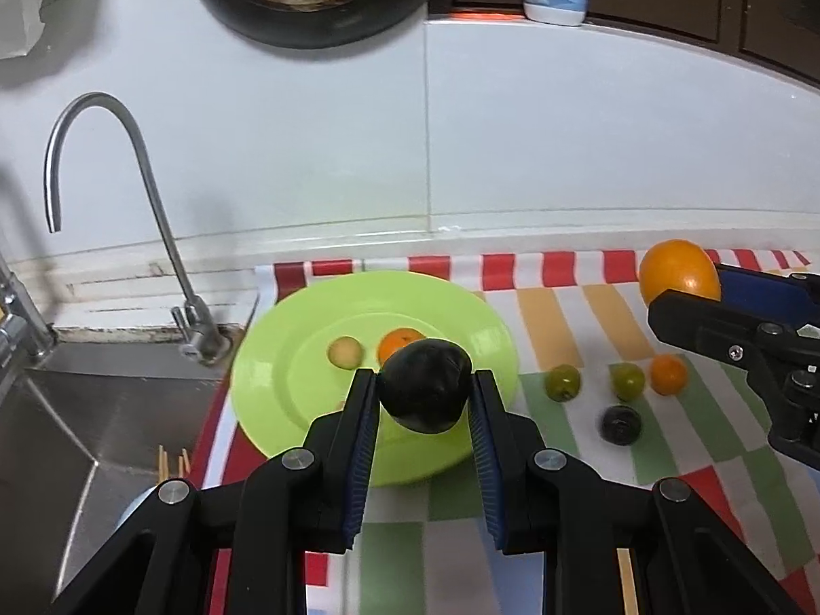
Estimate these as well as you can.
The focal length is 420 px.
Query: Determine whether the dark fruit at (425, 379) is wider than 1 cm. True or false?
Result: True
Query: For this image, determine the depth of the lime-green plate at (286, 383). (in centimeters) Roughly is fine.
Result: 30 cm
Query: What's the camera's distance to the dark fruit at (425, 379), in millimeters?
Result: 107 mm
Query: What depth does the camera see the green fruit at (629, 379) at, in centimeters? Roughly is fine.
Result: 27 cm
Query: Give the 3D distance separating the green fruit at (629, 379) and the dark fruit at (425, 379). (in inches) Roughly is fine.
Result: 9 in
